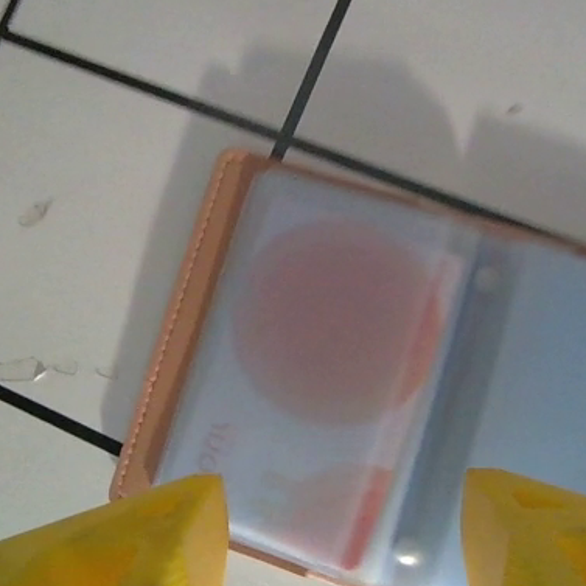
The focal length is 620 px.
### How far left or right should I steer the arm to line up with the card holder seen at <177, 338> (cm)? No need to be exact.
left: 4 centimeters

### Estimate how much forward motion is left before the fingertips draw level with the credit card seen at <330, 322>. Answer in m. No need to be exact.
about 0.07 meters

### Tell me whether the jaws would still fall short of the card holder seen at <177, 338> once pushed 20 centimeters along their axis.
no

